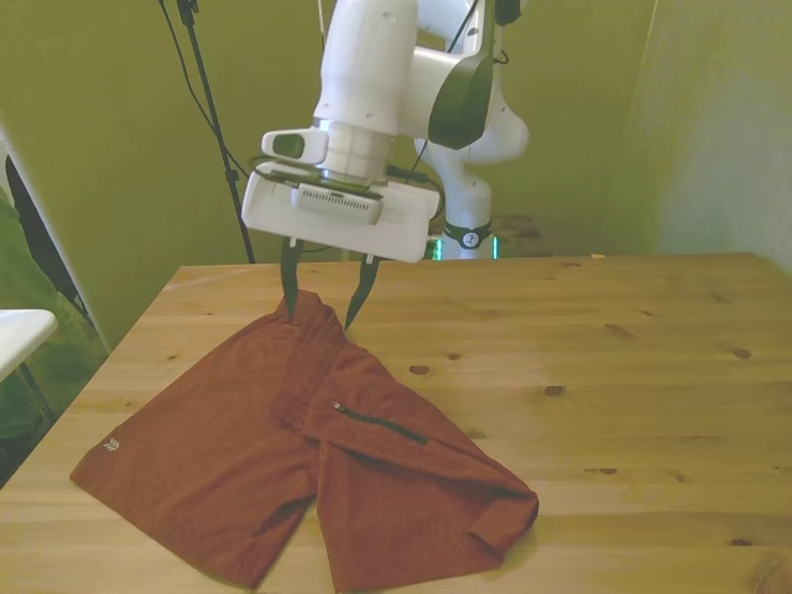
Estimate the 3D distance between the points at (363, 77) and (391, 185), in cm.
10.8
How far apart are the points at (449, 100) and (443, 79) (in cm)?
2.3
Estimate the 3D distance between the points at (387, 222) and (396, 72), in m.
0.144
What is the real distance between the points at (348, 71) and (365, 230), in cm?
15.5
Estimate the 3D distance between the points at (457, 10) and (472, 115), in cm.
19.7
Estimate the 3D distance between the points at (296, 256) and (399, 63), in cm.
22.2
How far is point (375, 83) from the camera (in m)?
0.444
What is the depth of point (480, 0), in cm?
59.4
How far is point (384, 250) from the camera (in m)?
0.520
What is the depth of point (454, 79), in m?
0.502
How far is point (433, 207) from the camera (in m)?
0.519
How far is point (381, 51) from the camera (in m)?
0.435
